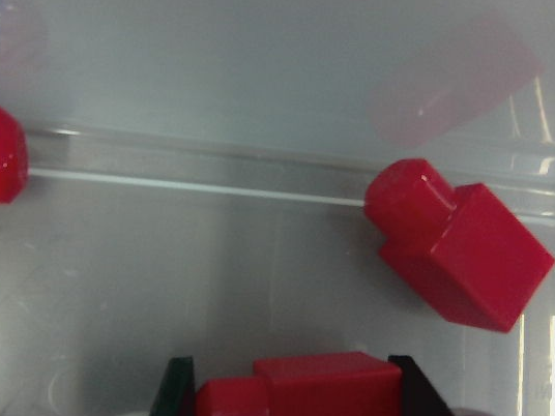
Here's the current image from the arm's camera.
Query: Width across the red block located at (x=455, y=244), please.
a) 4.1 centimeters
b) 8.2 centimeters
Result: a
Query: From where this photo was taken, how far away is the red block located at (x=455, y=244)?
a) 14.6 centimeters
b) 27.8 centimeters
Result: a
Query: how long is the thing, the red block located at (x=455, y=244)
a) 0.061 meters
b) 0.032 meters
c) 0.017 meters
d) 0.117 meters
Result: a
